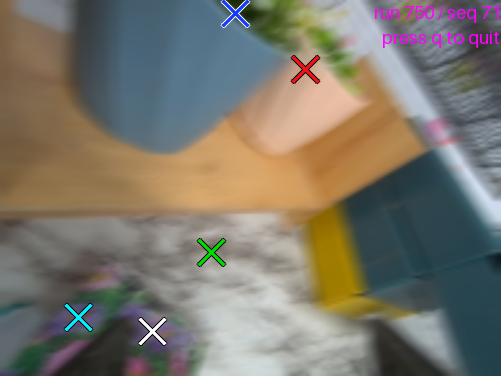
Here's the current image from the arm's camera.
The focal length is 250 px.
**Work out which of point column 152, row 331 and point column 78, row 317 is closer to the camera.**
point column 78, row 317

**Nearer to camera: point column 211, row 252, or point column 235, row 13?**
point column 235, row 13

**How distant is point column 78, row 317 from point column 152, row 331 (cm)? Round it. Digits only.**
5

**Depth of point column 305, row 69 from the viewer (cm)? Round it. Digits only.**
23

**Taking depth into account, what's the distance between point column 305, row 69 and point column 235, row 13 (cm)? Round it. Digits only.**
12

